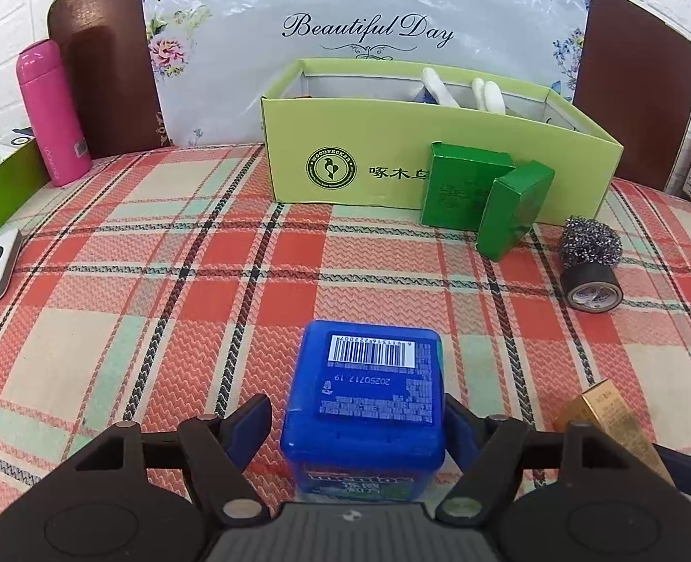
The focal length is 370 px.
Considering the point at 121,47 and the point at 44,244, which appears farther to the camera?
the point at 121,47

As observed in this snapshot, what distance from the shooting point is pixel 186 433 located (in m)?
0.086

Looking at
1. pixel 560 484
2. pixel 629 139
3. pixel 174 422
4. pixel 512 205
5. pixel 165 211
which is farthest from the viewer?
pixel 629 139

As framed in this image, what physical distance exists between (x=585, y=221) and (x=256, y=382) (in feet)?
0.802

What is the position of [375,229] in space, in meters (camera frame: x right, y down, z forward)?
(0.021, -0.037, 0.269)

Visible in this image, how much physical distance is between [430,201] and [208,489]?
236 millimetres

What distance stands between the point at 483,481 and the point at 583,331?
0.616ft

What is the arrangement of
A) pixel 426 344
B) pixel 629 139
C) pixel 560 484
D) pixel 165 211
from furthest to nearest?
pixel 629 139 > pixel 165 211 > pixel 426 344 > pixel 560 484

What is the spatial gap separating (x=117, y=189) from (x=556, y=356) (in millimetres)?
409

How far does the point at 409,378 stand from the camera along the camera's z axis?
0.385ft

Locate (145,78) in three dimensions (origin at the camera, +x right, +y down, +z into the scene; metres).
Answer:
(-0.237, -0.245, 0.349)

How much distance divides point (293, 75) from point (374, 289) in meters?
0.220

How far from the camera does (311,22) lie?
1.030 ft

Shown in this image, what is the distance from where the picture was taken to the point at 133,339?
0.641 ft

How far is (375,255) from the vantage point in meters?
0.249

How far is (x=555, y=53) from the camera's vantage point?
307 mm

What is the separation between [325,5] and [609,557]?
1.387 ft

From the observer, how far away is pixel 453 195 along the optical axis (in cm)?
25.2

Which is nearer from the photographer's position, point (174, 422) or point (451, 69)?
point (174, 422)

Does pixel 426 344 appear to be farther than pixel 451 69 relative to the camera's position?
No

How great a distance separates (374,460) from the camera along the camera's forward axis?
4.09 inches

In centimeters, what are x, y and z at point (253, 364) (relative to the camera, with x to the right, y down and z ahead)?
(-4.8, 4.3, 18.8)

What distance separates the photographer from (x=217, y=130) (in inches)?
15.84
